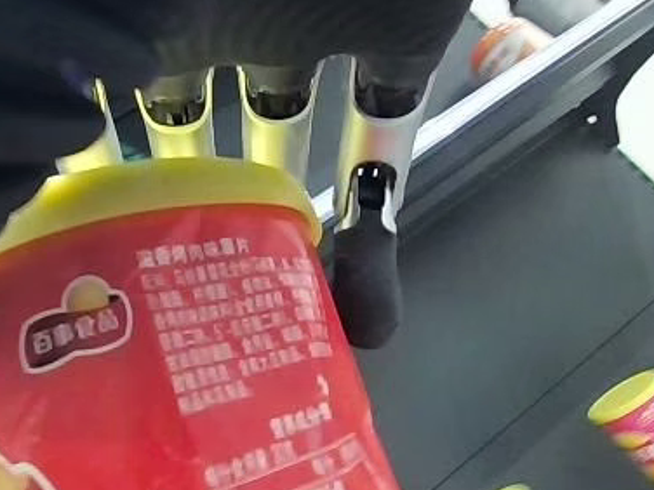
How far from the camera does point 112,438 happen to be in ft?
0.242

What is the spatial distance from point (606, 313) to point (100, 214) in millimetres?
809

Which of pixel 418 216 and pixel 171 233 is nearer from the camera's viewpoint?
pixel 171 233

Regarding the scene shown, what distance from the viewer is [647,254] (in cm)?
83.8

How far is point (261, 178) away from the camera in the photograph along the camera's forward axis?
0.105m

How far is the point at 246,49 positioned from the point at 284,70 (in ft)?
0.126

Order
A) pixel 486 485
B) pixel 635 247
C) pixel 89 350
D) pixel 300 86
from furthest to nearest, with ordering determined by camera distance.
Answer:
pixel 635 247, pixel 486 485, pixel 300 86, pixel 89 350

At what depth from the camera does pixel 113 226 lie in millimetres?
86

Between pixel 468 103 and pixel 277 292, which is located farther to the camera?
pixel 468 103

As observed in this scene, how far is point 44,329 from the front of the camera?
0.260 ft

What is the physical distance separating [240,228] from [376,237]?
0.160 ft

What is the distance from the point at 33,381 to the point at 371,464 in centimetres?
5.7

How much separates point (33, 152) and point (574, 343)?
2.603 ft

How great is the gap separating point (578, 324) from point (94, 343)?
2.570 feet

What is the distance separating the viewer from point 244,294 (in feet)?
0.299

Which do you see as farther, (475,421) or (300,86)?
(475,421)

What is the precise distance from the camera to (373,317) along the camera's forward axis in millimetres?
129

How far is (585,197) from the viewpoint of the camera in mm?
860

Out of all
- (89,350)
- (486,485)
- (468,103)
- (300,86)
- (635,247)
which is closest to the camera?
(89,350)

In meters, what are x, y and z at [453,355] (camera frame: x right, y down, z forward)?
(0.155, 0.141, 0.722)

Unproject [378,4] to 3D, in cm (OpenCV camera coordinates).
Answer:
(0.6, -3.2, 8.0)

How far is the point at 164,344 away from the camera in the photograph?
81 mm

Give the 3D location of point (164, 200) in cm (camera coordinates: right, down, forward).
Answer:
(-2.7, -0.8, 9.0)
